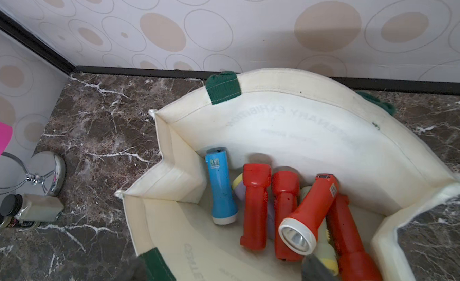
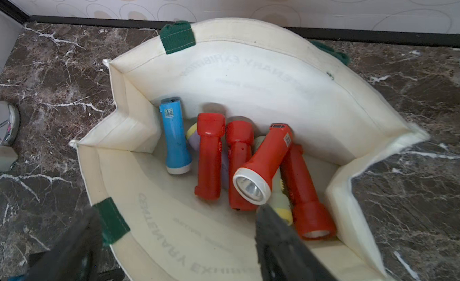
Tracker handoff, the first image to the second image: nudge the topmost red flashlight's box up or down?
up
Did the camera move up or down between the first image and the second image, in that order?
down
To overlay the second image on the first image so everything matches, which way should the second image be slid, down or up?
down
